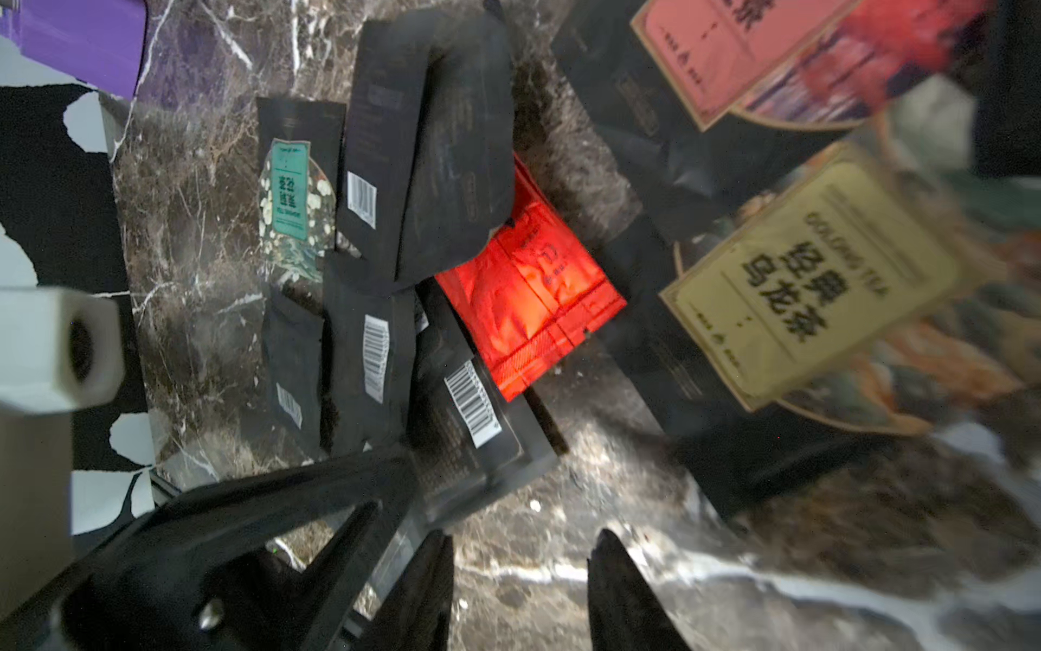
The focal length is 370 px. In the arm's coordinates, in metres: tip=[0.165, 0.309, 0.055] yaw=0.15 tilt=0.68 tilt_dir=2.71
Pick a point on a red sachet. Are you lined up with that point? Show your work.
Red sachet: pixel (533, 294)
Spot straight below the gripper: (586, 472)
Gap right in the picture: about -0.013 m
Gap up in the picture: about 0.060 m
Picture right, in the arm's axes = (cos(yaw), sin(yaw)) = (cos(0.15), sin(0.15)) = (0.989, 0.149)
Picture up, in the arm's axes = (-sin(yaw), cos(yaw)) = (-0.149, 0.989)
Move = gap right * picture right + gap up * picture up = -0.013 * (0.989, 0.149) + 0.060 * (-0.149, 0.989) = (-0.022, 0.057) m
Target = tip + move = (0.165, 0.309) + (-0.022, 0.057) = (0.143, 0.366) m
Distance to move = sqrt((-0.022)^2 + 0.057^2) = 0.061 m
Lined up (within 0.02 m)? 0.061 >= 0.02, so no
